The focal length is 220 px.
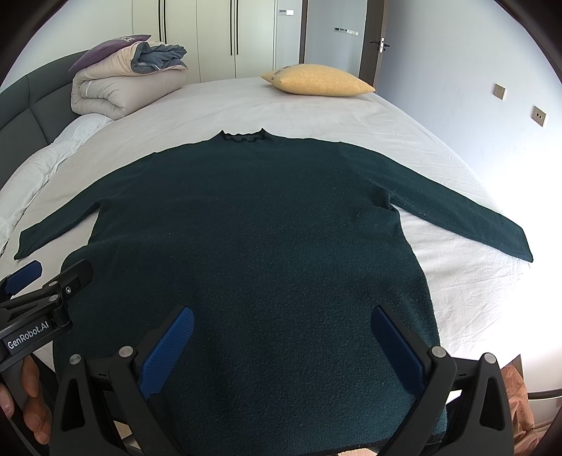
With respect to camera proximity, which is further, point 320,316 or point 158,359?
point 320,316

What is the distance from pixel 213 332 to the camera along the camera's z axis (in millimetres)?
174

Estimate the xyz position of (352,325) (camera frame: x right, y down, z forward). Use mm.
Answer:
(63, 75, 179)

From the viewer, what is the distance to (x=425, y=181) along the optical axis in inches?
13.06

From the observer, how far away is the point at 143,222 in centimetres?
26.0

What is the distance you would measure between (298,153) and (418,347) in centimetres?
37.1

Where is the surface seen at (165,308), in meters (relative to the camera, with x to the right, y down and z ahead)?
(-0.116, 0.064, 0.184)

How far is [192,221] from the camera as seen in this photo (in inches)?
10.26

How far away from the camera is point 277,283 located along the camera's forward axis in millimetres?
208

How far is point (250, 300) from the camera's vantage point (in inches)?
7.71

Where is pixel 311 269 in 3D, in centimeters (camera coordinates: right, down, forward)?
(2.9, 2.6, 21.8)

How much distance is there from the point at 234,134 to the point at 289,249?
1.192 feet

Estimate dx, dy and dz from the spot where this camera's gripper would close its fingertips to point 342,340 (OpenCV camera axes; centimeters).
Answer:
(5.1, 4.9, 4.1)

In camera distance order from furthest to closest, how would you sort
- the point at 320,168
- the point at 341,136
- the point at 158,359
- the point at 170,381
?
the point at 341,136, the point at 320,168, the point at 170,381, the point at 158,359

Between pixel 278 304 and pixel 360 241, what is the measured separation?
12.2cm

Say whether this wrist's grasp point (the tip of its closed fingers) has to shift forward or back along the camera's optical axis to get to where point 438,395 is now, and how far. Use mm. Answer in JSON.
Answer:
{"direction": "back", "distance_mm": 88}

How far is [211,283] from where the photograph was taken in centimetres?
20.5

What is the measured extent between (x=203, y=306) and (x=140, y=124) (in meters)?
0.817

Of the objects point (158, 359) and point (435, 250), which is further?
point (435, 250)

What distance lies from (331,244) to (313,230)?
2.8 centimetres

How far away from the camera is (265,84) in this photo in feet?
2.992

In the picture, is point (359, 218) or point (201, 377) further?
point (359, 218)

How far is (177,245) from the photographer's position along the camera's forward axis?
234 mm

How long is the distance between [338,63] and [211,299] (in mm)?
3921

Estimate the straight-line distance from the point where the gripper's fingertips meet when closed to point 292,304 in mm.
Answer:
68

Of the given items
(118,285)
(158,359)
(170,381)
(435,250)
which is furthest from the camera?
(435,250)

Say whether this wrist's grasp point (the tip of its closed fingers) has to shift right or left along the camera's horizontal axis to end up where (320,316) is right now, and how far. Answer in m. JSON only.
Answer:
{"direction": "right", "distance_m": 0.033}
